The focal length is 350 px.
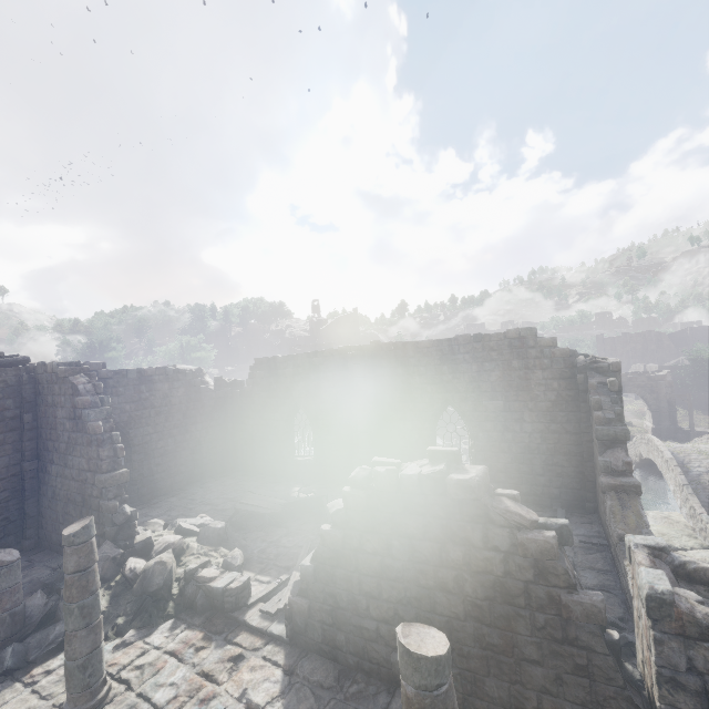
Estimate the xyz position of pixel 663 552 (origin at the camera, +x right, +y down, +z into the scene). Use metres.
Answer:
(4.67, 2.99, 5.37)

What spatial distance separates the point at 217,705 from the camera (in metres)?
6.45

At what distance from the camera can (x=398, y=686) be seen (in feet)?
21.4

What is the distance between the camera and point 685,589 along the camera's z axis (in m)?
4.79

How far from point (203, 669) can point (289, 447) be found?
12969mm

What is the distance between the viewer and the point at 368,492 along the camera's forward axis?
675 centimetres

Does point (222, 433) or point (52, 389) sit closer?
point (52, 389)

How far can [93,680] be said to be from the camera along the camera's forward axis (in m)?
6.60

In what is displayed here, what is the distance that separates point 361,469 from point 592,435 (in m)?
9.46

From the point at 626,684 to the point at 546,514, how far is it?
28.5 ft

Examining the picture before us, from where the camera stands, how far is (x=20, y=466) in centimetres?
1338

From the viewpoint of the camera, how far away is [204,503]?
16.8 metres

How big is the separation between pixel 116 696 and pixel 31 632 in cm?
354

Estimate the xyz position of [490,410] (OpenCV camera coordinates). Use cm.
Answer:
(563, 232, 1472)

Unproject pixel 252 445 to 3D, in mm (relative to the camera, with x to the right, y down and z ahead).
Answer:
(-6138, 5474, 21234)

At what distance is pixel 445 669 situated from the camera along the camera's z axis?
3256mm

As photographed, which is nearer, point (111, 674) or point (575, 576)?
point (575, 576)

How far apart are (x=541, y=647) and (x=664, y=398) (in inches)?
1605

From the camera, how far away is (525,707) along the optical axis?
18.1ft

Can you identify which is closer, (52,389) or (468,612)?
(468,612)

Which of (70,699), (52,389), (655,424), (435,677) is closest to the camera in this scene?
(435,677)

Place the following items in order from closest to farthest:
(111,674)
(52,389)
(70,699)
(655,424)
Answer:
(70,699) < (111,674) < (52,389) < (655,424)

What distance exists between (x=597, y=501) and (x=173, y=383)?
19809mm
